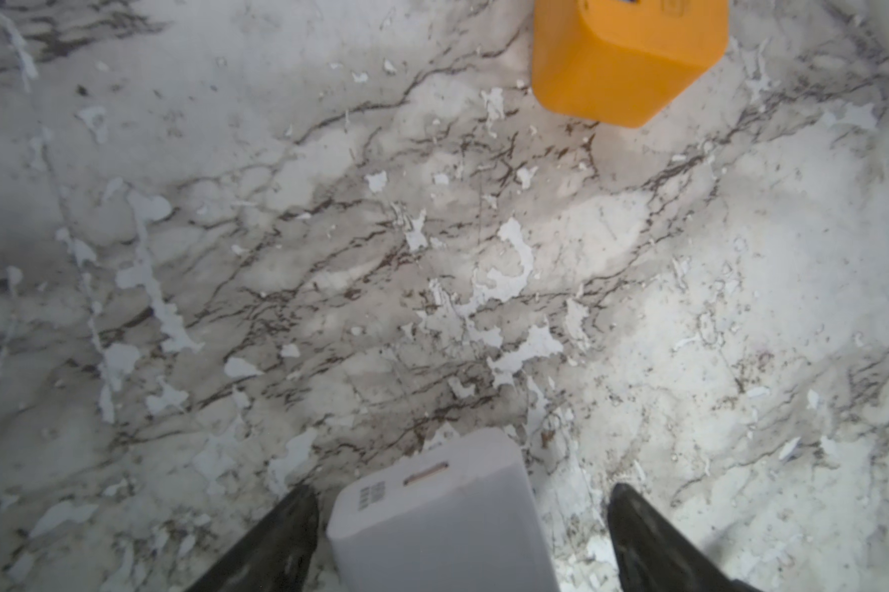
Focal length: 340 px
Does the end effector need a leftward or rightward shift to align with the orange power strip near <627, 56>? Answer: right
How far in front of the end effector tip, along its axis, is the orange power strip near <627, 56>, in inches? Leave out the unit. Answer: 2.0
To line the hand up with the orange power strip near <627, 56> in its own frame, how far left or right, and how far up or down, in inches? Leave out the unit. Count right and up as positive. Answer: (1.9, 4.1)
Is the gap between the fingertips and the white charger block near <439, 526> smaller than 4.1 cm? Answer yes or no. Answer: Yes
